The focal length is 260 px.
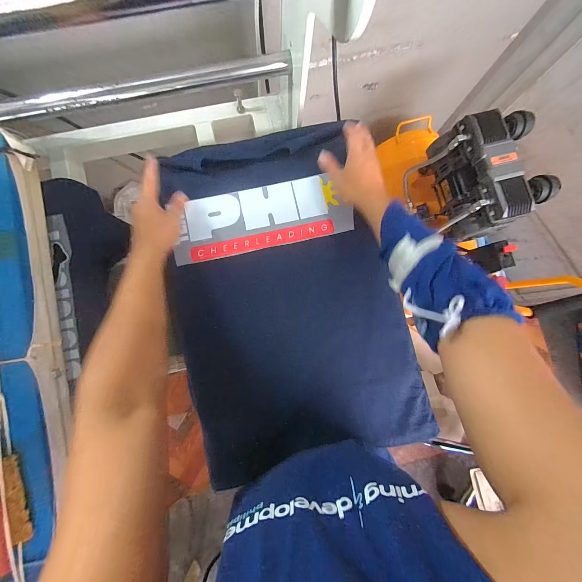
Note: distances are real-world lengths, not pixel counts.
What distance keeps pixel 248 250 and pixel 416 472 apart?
4.944 ft

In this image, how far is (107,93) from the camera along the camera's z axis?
0.46 meters

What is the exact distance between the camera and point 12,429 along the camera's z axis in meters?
0.33

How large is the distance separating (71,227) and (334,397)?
583 mm

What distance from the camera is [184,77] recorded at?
19.76 inches

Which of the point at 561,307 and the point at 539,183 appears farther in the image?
the point at 561,307

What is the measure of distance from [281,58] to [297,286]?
1.387ft

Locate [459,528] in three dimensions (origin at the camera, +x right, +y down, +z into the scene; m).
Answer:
(0.131, 0.185, 0.207)

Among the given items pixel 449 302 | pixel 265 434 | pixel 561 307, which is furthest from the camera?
pixel 561 307

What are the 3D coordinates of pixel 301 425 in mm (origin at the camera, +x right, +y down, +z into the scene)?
(19, 239, 468)

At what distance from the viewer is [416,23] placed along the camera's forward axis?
2.240 ft

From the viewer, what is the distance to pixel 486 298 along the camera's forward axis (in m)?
0.29

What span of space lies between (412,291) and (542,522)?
0.748ft

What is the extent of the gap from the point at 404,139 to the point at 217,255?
2.811 ft

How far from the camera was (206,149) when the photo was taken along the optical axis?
0.48m

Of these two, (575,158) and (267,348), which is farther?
(575,158)

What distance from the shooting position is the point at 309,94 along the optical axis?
0.81 m

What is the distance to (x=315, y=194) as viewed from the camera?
0.51 meters

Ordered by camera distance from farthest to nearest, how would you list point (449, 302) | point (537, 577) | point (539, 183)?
point (539, 183), point (449, 302), point (537, 577)

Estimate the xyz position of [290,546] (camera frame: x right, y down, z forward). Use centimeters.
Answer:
(-0.1, 20.8, 21.6)

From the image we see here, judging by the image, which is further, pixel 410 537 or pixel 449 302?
pixel 449 302

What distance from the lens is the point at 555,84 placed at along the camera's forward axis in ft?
2.70

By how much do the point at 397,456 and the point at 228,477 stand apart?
1.36 m
